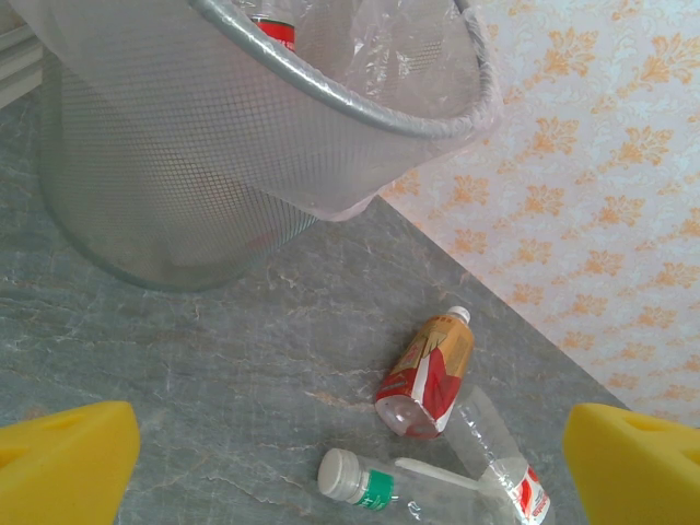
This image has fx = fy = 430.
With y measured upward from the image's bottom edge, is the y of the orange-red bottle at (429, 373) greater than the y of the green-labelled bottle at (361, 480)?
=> yes
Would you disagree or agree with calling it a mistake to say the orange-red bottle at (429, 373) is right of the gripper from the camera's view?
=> disagree
